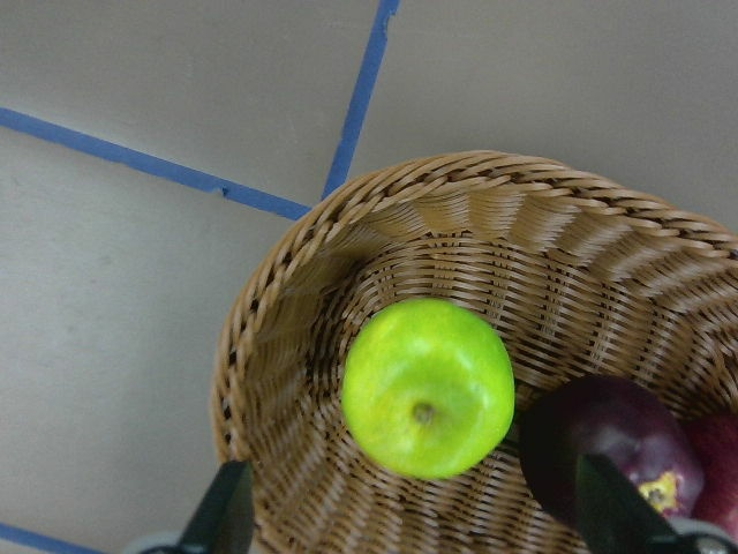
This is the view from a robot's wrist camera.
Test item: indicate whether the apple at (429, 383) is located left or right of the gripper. From what I can see, right.
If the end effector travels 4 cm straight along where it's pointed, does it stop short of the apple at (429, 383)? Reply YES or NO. YES
